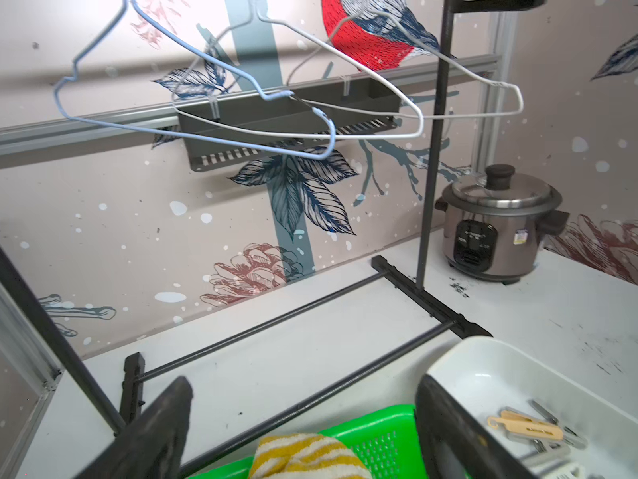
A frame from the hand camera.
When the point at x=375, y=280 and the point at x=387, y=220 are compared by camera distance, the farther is the point at x=387, y=220.
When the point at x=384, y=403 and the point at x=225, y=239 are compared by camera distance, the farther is the point at x=225, y=239.
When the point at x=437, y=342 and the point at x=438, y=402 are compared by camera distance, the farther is the point at x=437, y=342.
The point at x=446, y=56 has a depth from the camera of 41 cm.
